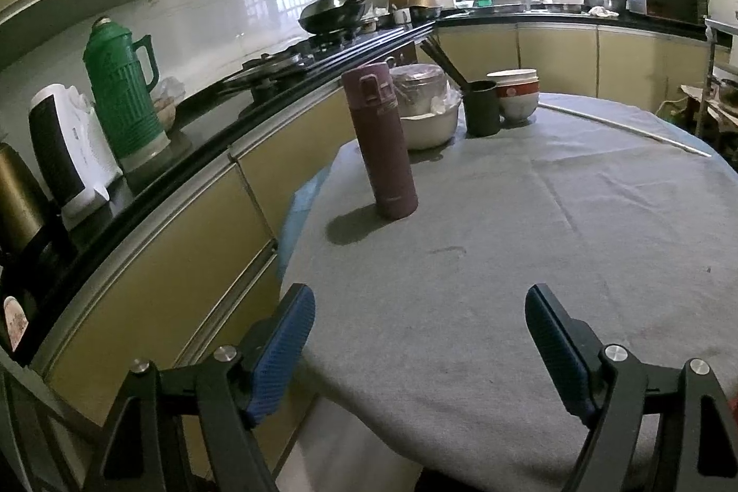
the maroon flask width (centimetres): 6.1
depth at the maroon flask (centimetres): 38.2
